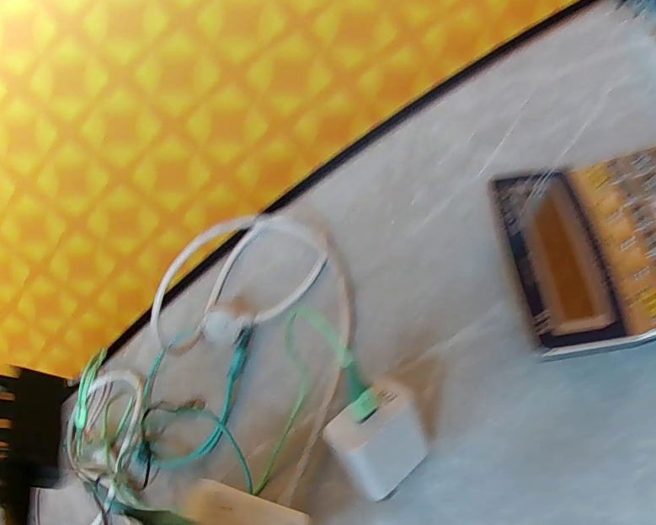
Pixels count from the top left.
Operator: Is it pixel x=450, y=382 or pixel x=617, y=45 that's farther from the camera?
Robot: pixel x=617, y=45
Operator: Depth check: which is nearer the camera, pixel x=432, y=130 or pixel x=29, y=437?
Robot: pixel x=29, y=437
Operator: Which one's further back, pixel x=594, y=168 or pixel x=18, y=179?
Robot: pixel x=18, y=179
